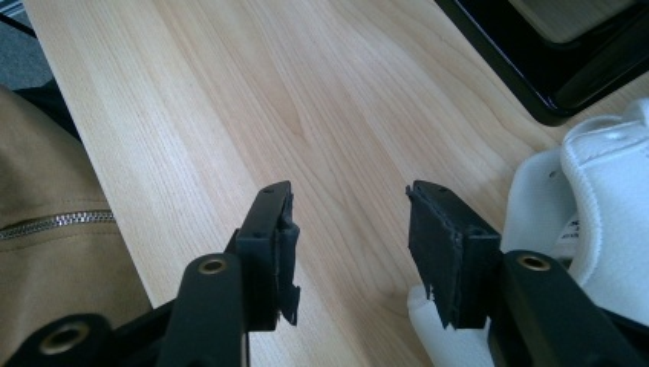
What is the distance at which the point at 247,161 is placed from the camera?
0.201 meters

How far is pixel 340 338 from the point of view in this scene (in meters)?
0.172

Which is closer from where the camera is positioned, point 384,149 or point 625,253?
point 625,253

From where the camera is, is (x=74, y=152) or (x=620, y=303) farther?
(x=74, y=152)

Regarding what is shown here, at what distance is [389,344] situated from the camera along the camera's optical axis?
0.557 ft

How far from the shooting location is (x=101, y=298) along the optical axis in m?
0.192

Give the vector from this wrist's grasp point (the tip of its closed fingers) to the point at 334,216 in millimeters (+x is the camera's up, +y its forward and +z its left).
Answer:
(-12, 77, 3)

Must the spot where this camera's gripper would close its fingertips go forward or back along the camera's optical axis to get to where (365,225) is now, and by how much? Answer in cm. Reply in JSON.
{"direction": "forward", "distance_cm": 7.4}

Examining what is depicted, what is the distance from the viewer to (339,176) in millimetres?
195

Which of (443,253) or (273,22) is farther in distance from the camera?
(273,22)

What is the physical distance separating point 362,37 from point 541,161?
13.2 cm

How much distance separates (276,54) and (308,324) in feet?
0.552

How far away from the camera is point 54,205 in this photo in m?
0.201

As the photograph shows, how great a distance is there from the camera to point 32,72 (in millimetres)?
983

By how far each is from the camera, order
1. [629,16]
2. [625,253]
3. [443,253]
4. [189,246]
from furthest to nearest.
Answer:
[629,16]
[189,246]
[625,253]
[443,253]

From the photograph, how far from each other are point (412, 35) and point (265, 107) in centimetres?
10.7

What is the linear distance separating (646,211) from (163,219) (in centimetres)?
21.6

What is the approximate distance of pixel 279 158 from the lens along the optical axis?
0.657ft

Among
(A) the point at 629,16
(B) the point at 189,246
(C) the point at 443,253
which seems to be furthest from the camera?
(A) the point at 629,16

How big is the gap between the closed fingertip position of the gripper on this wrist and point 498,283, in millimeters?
53

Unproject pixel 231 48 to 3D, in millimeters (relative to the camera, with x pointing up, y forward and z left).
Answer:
(91, 223, 62)

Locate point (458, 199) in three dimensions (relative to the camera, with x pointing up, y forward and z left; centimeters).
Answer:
(-0.4, 8.8, -3.6)

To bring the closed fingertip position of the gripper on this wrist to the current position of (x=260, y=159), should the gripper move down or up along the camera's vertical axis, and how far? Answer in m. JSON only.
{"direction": "up", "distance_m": 0.021}

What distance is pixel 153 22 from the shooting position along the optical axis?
0.234 m

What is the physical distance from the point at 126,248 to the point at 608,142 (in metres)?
0.246

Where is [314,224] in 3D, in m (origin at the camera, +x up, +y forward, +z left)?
(-0.023, 0.189, 0.005)

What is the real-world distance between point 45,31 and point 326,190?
0.236m
